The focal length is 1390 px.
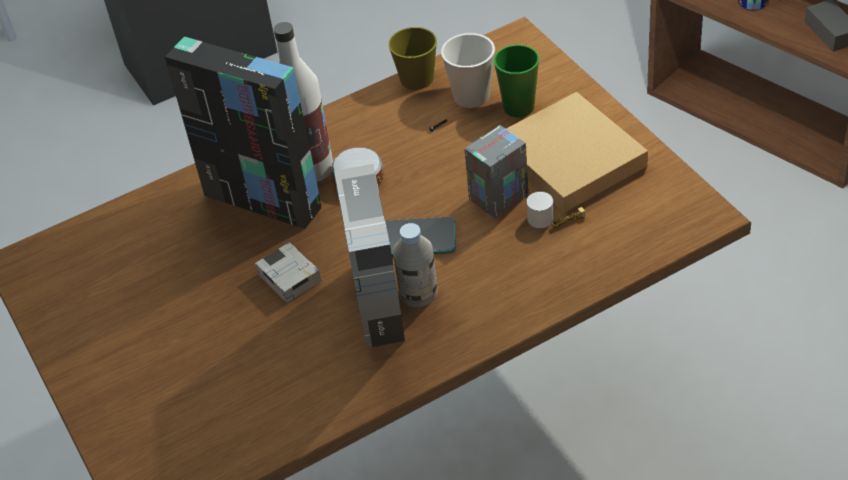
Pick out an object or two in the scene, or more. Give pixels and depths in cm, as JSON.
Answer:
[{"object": "cup", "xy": [469, 68], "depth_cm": 237.0}]

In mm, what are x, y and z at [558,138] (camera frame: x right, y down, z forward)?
(225, -170, 2325)

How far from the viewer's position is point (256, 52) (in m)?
3.652

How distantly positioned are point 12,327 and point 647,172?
1549mm

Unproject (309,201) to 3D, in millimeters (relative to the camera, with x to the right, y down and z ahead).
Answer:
(-186, -63, 2267)

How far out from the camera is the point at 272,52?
3.680 meters

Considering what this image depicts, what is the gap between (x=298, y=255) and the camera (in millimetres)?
2205

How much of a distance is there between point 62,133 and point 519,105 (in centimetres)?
158.1

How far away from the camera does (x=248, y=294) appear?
7.201 feet

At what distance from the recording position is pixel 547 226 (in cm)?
223.9

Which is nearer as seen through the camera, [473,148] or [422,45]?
[473,148]

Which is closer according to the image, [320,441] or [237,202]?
[320,441]

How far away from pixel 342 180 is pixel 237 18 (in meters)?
1.623

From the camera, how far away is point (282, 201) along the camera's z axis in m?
2.257

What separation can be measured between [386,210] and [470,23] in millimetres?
1519

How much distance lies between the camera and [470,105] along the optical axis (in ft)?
8.028

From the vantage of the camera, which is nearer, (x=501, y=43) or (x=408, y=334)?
(x=408, y=334)

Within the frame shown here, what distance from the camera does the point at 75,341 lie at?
7.085ft
